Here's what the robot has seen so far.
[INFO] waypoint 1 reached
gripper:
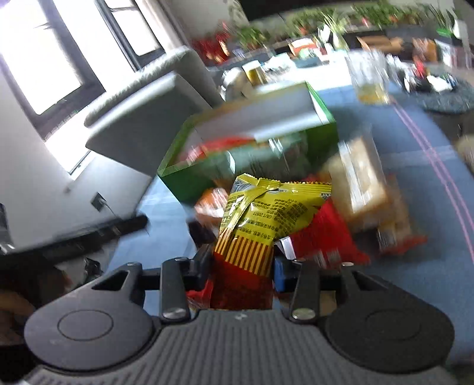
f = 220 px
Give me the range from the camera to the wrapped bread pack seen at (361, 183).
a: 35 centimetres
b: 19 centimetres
b
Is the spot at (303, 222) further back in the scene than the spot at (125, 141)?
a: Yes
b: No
b
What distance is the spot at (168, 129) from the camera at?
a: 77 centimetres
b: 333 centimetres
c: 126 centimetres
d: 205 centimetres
a
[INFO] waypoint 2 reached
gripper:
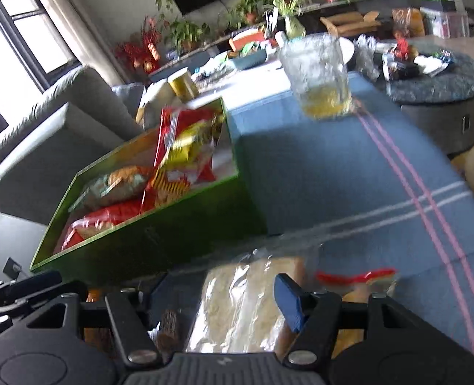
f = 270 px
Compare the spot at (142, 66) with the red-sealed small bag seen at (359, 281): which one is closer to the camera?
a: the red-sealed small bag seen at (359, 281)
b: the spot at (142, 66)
a
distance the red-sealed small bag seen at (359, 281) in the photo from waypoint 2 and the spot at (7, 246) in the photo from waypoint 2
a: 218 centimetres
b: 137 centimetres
b
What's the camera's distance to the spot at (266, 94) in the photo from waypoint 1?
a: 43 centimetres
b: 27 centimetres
a
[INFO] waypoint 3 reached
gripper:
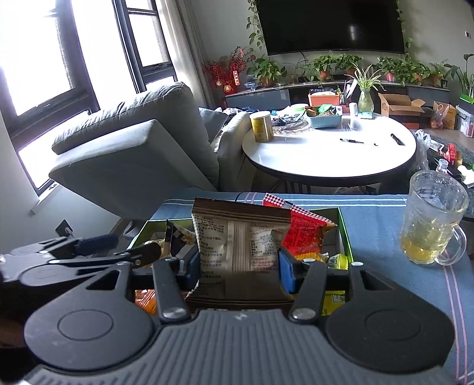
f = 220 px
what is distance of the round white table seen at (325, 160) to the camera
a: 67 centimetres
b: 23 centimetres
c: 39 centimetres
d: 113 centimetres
a
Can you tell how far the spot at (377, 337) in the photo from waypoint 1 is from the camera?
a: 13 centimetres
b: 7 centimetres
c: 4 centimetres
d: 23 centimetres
c
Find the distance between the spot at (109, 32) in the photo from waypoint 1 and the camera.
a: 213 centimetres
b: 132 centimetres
b
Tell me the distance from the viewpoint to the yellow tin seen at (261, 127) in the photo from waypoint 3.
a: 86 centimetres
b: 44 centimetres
a
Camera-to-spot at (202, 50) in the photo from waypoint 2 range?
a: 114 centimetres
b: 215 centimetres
b
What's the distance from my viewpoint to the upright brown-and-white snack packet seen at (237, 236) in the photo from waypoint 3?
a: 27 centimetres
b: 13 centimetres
b
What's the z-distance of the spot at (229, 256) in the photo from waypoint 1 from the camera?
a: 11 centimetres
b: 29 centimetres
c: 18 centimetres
a
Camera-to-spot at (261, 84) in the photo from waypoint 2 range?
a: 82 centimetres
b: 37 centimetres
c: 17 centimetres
a
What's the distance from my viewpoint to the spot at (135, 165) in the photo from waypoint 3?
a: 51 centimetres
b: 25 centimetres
a
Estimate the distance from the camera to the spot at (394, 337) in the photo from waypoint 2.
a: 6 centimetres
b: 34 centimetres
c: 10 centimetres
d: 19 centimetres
a
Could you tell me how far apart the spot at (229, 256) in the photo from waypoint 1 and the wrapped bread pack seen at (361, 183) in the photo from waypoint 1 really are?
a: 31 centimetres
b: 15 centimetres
b
